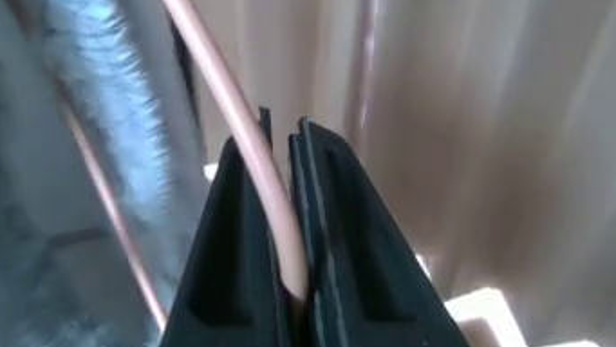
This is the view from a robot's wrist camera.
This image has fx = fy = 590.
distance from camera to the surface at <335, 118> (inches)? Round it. approximately 40 inches
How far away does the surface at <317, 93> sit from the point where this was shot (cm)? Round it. approximately 99 centimeters
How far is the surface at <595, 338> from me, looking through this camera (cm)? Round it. approximately 111 centimeters
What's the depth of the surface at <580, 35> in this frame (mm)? approximately 705 millimeters
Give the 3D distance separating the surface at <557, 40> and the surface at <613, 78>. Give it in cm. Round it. approximately 10 centimeters
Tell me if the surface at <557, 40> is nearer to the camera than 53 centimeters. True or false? false
